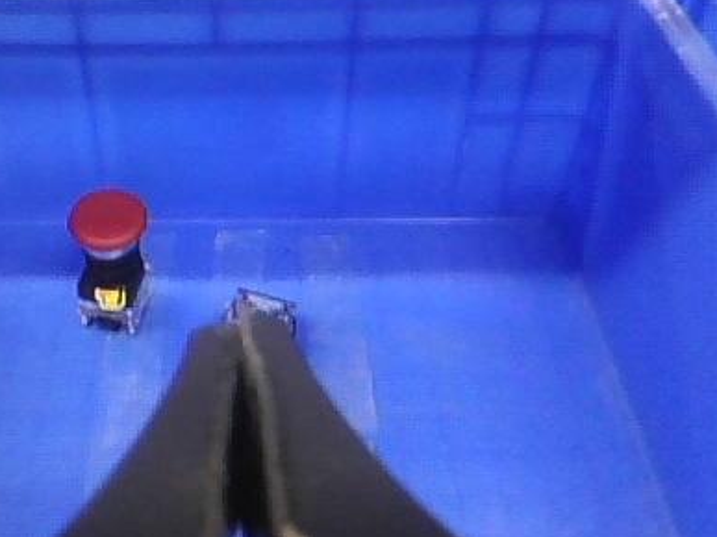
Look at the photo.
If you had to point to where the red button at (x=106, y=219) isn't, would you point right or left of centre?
Right.
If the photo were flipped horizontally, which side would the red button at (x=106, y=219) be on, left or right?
Right.
